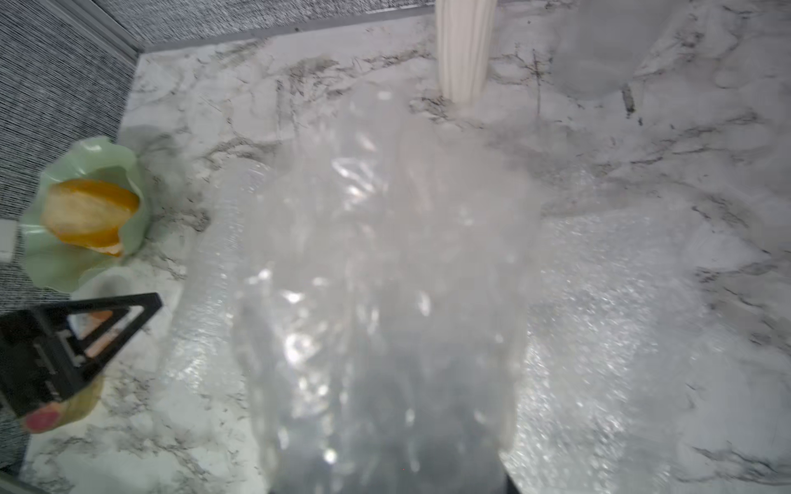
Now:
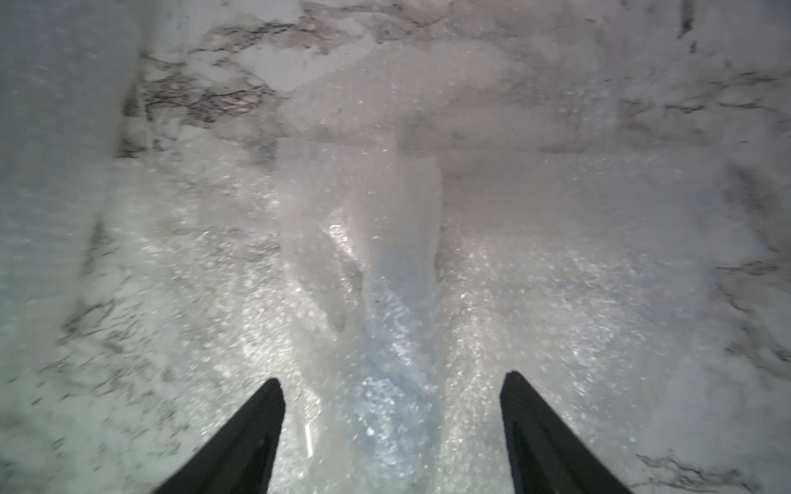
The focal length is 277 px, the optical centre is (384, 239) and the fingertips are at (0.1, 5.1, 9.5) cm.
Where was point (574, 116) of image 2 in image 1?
[562, 182]
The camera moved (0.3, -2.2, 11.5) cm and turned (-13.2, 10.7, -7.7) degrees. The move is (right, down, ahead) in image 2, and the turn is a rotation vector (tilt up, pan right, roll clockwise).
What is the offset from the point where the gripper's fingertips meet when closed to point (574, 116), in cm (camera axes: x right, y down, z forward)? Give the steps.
Same point in image 1: (562, 182)
Lens distortion: small
Corrected for the turn = (562, 182) rotated by (13.2, -10.7, 7.7) degrees = (514, 141)
Shift in x = 514 − 574 = -60 px
Pixels from centre = 514 − 384 = 130 px
Depth = (focal length × move right − pixels from centre × move ahead) / shift = (277 × 0.3 − 130 × 11.5) / (-60) = (83.1 − 1495) / (-60) = -1411.9 / (-60) = 23.5 cm
Right of the camera ≈ 16.2 cm
Down from the camera ≈ -9.7 cm
Offset = (right, down, depth) − fingertips = (16.2, -9.7, 23.5) − (0.1, 5.1, 9.5) = (16.1, -14.8, 14.0) cm
Between the fingers? no
